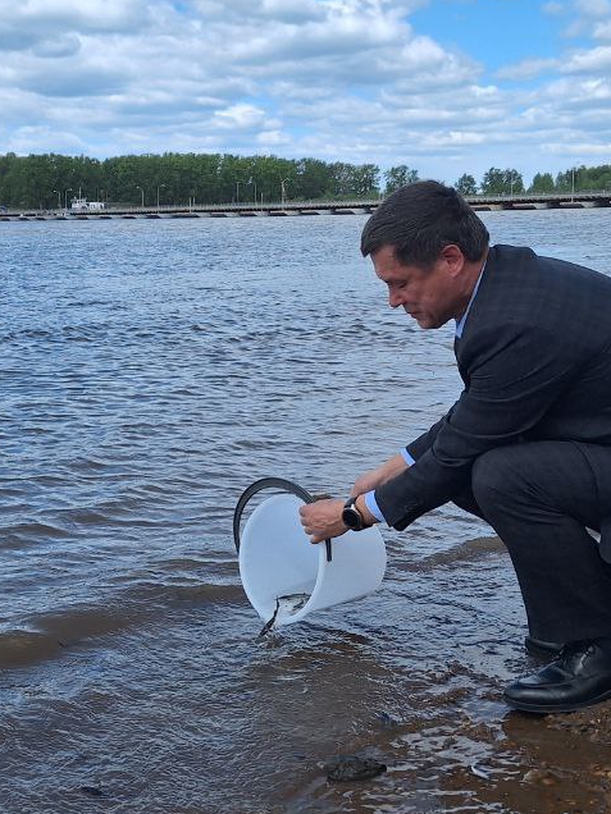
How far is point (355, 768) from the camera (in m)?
3.53
